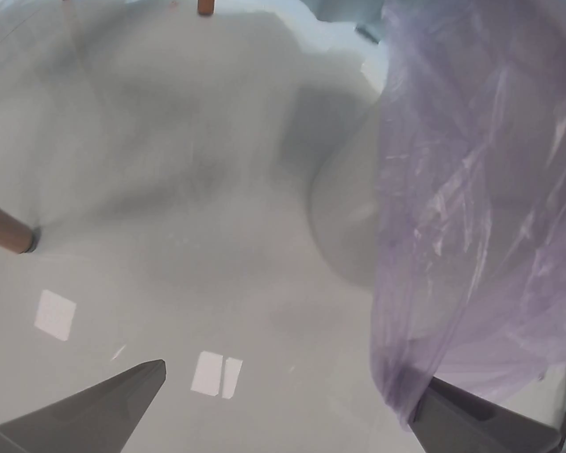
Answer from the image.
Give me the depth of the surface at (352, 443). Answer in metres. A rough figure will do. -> around 0.19 metres
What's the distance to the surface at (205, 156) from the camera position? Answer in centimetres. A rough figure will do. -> around 23 centimetres
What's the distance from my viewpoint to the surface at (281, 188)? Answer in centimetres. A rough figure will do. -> around 24 centimetres
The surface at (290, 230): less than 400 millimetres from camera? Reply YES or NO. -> YES
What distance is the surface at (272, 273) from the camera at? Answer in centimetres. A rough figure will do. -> around 22 centimetres
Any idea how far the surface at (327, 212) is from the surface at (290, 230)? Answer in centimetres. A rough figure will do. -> around 5 centimetres
